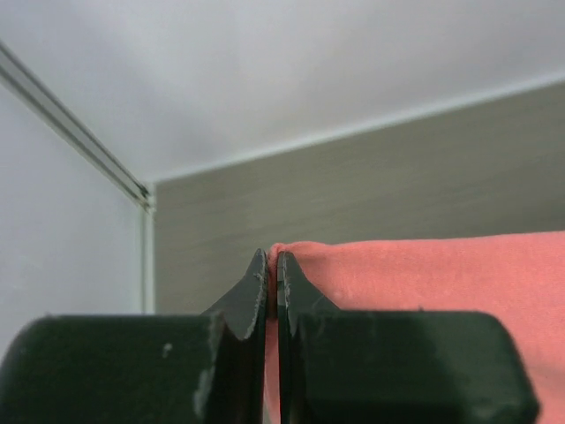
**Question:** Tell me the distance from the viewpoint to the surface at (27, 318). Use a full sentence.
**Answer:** Measured from the camera, the surface at (27, 318) is 398 mm away.

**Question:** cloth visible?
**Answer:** Yes.

